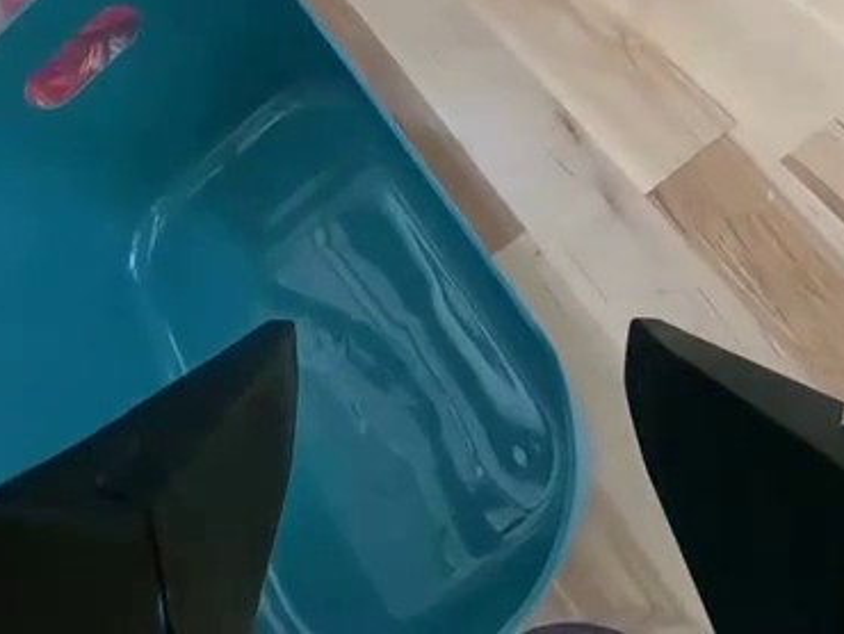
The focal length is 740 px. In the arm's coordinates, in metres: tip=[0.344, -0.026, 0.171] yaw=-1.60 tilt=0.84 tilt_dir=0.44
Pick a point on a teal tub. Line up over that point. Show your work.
Teal tub: at (229, 270)
Going straight down, the gripper lands at: (662, 445)
Error right in the picture ≈ -0.190 m
Error up in the picture ≈ 0.087 m
Picture right, in the arm's axes = (cos(yaw), sin(yaw)) = (cos(-1.60), sin(-1.60)) = (-0.029, -1.000)
Picture up, in the arm's axes = (-sin(yaw), cos(yaw)) = (1.000, -0.029)
Move = error right × picture right + error up × picture up = -0.190 × (-0.029, -1.000) + 0.087 × (1.000, -0.029) = (0.093, 0.187) m
New position = tip + move = (0.344, -0.026) + (0.093, 0.187) = (0.437, 0.161) m
Length of the move = √(0.093² + 0.187²) = 0.209 m
Lined up already (within 0.02 m)? 0.209 ≥ 0.02, so no
